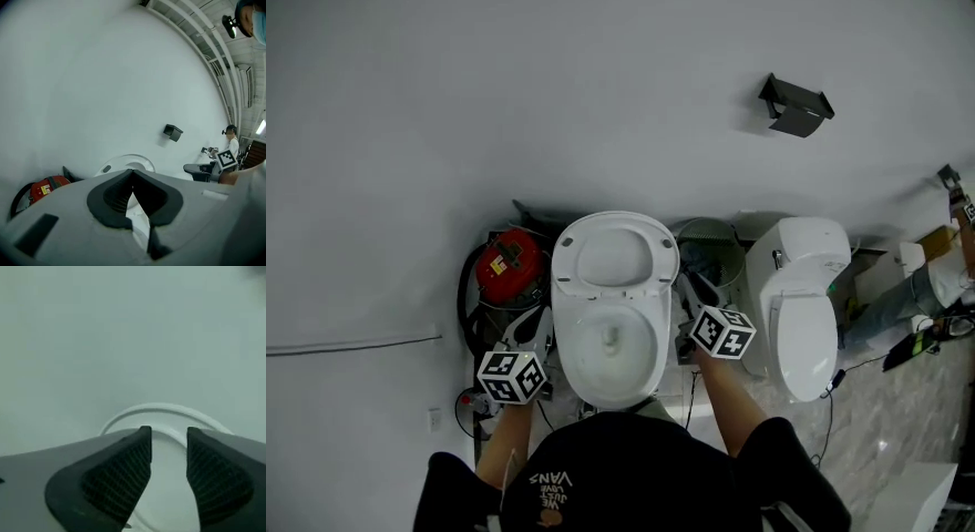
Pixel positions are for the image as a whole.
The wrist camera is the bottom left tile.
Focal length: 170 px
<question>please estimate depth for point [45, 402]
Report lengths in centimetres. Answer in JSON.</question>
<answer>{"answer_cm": 92.4}</answer>
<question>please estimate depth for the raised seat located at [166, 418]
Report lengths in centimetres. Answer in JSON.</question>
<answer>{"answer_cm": 30.8}</answer>
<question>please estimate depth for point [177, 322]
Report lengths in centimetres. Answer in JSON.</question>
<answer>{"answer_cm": 49.7}</answer>
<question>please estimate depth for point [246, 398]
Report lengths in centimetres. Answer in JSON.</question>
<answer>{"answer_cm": 52.8}</answer>
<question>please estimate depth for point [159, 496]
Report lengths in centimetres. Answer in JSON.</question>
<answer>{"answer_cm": 38.7}</answer>
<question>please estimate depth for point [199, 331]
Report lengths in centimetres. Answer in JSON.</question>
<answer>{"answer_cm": 48.3}</answer>
